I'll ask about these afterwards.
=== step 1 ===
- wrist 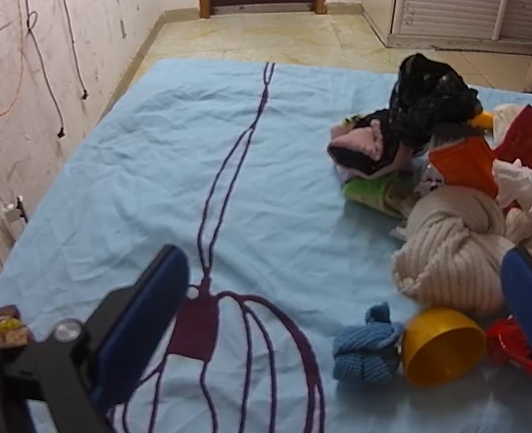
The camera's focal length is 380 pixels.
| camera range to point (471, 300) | 6.3 in |
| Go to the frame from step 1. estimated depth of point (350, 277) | 8.4 in |
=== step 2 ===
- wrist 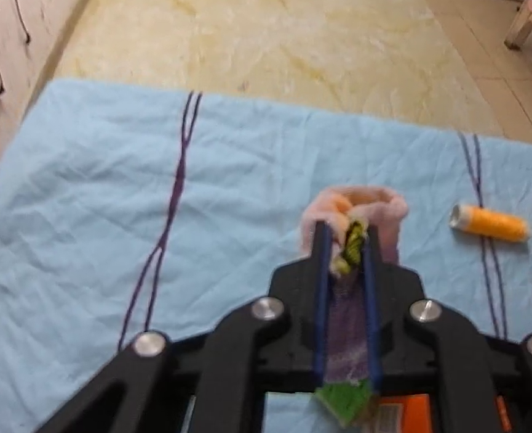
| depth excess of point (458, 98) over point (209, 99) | 41.2 in |
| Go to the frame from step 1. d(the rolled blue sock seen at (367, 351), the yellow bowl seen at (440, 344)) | 1.5 in |
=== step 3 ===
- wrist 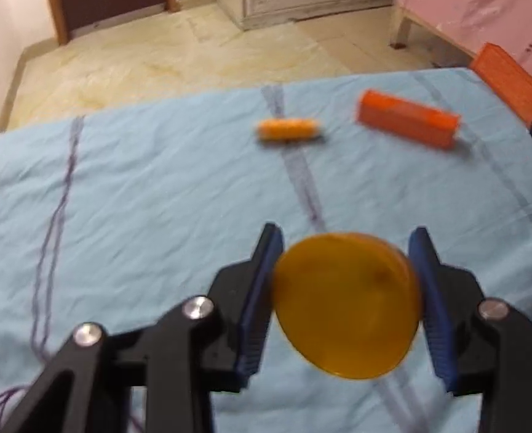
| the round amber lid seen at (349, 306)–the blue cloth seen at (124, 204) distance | 9.0 in |
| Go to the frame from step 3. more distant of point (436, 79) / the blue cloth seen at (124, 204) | Point (436, 79) |
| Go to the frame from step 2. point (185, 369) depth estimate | 2.9 in |
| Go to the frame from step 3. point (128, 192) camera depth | 11.4 in |
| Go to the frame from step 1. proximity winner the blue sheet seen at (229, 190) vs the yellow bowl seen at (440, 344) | The yellow bowl |
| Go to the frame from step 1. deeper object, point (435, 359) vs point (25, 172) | Point (25, 172) |
